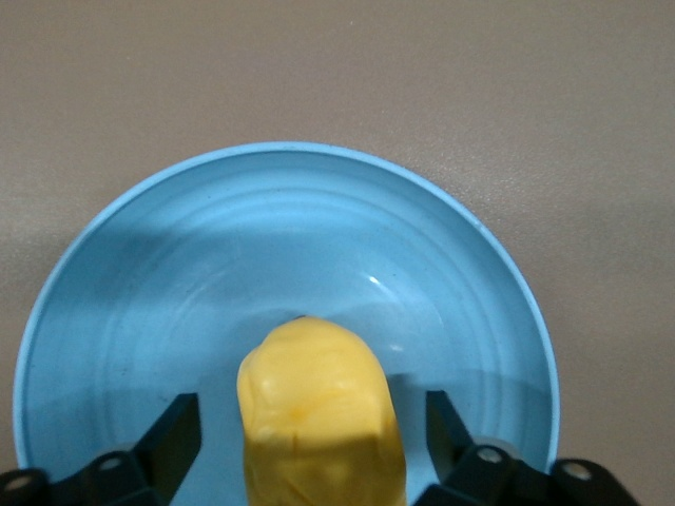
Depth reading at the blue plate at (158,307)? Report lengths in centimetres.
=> 16.0 cm.
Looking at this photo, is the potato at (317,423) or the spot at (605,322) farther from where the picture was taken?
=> The spot at (605,322).
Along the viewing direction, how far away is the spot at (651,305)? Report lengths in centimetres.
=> 16.7 cm.
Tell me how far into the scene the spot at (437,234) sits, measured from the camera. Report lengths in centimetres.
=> 15.0 cm.
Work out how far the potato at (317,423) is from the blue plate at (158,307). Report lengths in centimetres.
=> 8.4 cm.
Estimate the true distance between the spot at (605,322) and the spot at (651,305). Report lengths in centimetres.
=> 2.0 cm.
